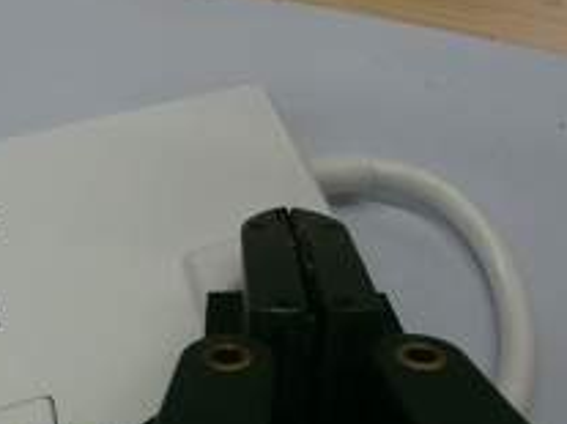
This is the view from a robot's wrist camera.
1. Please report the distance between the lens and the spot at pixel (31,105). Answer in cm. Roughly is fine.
17 centimetres
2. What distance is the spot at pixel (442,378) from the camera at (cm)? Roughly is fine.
7 centimetres
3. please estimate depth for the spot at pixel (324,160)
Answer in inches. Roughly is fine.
6 inches
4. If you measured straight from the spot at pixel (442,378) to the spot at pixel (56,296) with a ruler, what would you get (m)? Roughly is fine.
0.07 metres
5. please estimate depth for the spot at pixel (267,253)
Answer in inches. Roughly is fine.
3 inches
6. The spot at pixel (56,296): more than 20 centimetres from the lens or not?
no
